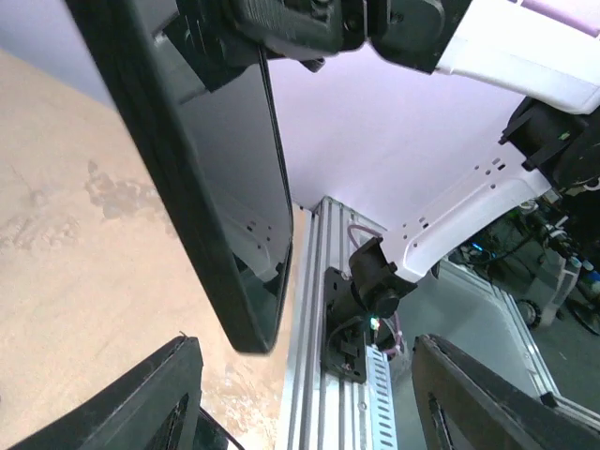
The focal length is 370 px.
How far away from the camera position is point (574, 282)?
5.557 feet

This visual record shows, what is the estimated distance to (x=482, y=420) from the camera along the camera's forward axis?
0.063 meters

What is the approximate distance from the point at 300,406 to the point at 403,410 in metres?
0.172

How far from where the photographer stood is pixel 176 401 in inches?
3.28

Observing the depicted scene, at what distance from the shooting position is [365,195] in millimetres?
815

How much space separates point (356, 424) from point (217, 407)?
0.609 ft

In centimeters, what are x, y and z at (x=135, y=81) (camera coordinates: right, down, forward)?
(-2.8, -2.4, 6.1)

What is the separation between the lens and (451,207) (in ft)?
1.404

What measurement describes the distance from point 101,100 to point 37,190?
268 mm

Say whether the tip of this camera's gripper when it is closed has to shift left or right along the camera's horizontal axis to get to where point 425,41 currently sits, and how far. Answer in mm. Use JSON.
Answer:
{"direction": "right", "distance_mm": 78}

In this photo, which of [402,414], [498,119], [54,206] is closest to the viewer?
[54,206]

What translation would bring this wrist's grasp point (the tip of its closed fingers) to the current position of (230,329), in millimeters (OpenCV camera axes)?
(-24, -1, 19)

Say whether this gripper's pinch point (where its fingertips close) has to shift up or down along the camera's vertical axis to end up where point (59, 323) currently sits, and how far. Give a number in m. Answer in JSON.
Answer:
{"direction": "down", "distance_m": 0.064}

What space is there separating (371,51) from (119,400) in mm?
670

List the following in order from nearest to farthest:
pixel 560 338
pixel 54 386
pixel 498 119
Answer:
pixel 54 386, pixel 498 119, pixel 560 338

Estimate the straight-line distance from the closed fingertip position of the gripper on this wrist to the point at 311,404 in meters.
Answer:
0.398

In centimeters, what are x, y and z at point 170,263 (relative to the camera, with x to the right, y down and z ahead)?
(-17.3, 5.0, 48.3)

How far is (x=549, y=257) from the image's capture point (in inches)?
65.52

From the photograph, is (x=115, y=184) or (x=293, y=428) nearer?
(x=293, y=428)

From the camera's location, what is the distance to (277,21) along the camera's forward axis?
4.21 inches

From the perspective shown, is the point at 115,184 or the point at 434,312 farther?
the point at 434,312

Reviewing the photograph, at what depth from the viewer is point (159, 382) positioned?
73 millimetres

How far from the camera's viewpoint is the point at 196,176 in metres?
0.074

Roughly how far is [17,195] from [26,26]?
15.88 inches

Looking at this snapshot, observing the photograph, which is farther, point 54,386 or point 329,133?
point 329,133

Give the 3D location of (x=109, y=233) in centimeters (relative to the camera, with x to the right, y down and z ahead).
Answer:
(-24.5, 1.0, 46.5)

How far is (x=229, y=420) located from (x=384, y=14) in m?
0.388
